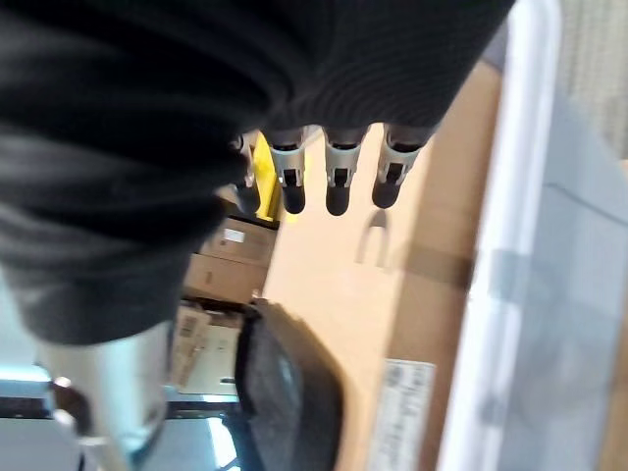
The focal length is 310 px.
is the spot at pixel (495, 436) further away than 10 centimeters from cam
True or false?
true

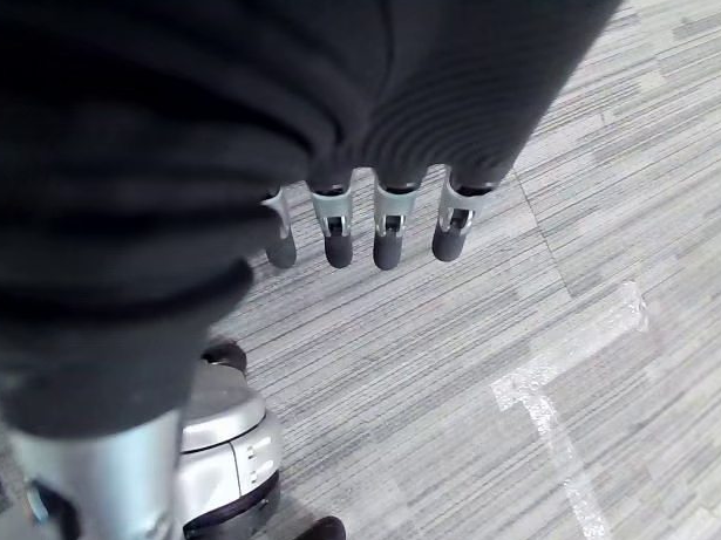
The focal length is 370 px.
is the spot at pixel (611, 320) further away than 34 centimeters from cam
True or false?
true

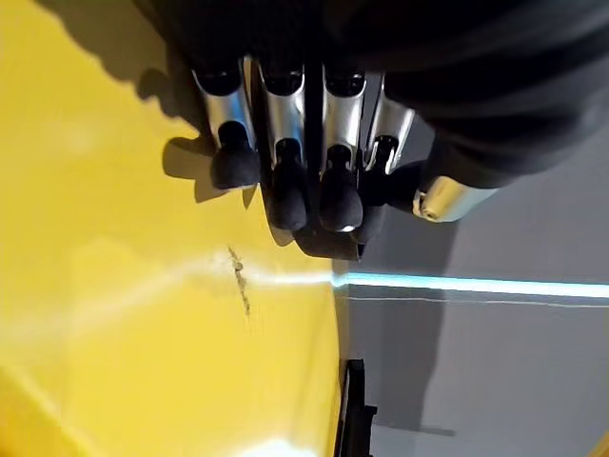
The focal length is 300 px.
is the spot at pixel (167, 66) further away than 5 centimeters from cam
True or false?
true

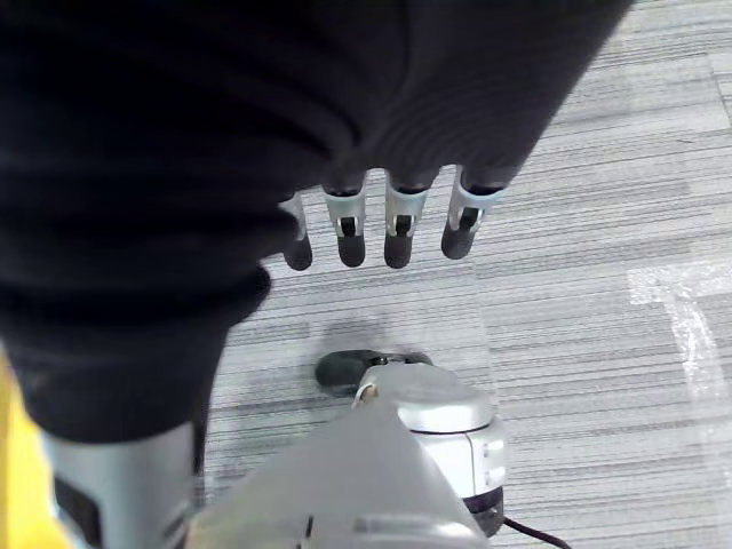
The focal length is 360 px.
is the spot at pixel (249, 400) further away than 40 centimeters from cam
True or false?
true

